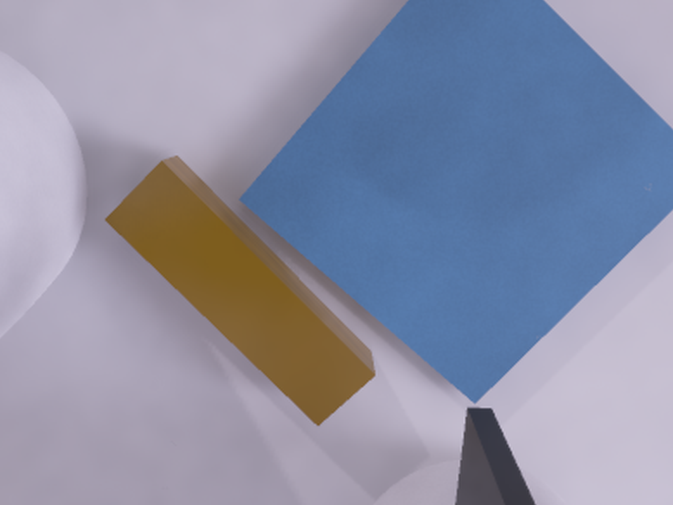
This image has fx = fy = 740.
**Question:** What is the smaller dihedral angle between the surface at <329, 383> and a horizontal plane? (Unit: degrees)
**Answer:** 0°

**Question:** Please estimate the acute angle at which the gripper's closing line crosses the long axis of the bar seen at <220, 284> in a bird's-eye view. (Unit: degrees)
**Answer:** 43°

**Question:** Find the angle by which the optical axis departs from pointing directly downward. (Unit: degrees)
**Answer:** 11°

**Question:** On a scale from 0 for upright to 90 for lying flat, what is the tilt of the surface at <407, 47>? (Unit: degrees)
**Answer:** 90°

